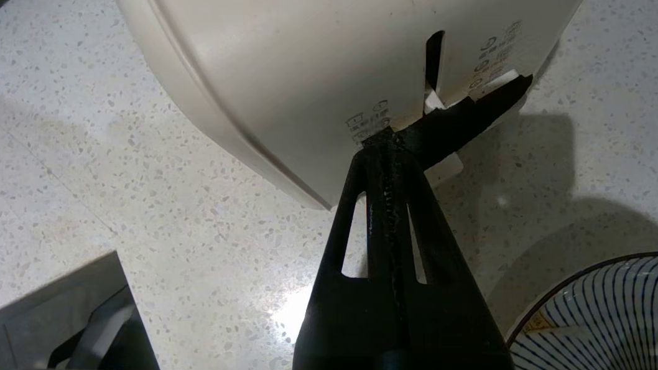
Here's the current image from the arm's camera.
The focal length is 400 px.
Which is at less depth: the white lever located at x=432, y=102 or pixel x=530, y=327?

It looks like the white lever located at x=432, y=102 is nearer.

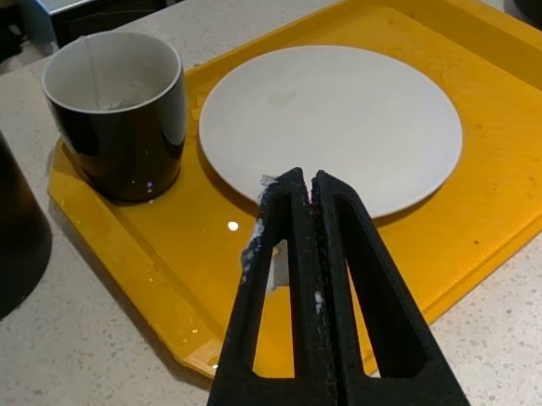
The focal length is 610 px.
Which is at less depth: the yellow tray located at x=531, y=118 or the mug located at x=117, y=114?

It looks like the mug is nearer.

